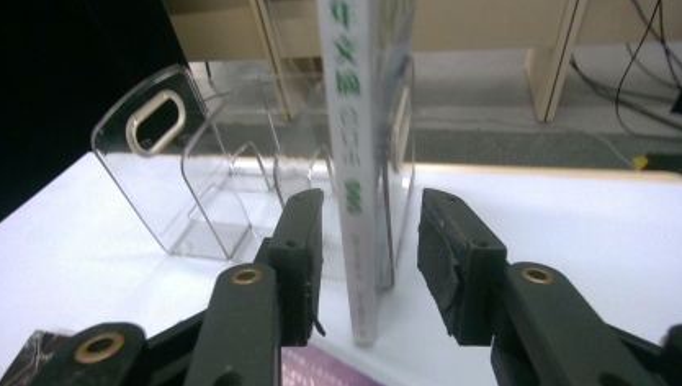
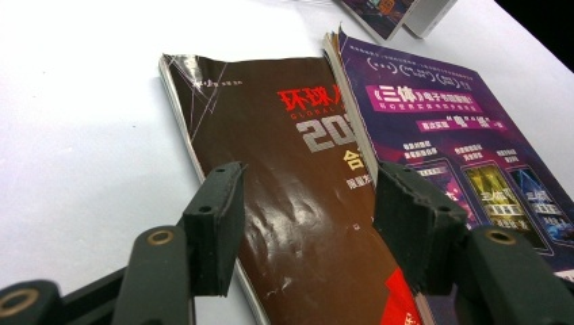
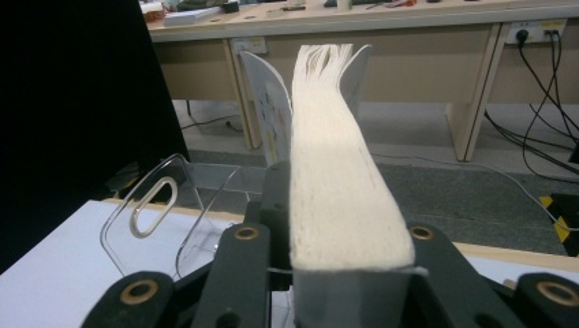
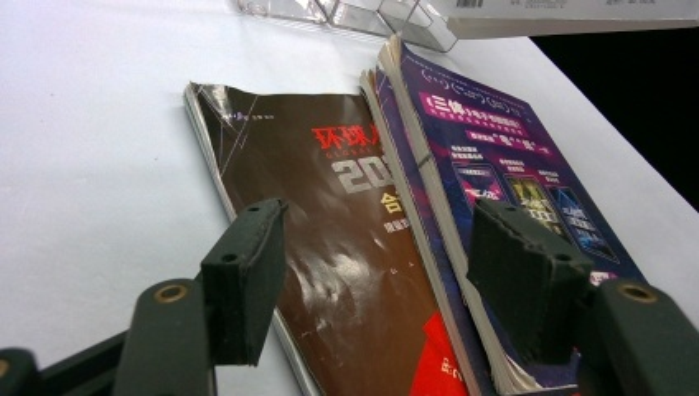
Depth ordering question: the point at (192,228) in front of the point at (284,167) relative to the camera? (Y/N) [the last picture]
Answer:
Y
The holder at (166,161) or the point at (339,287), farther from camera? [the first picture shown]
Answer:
holder at (166,161)
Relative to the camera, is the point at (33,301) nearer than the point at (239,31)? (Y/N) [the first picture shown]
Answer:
Y
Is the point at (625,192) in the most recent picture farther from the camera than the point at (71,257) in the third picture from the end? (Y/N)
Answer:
Y
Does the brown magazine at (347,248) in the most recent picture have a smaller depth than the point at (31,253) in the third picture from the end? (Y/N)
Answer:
N
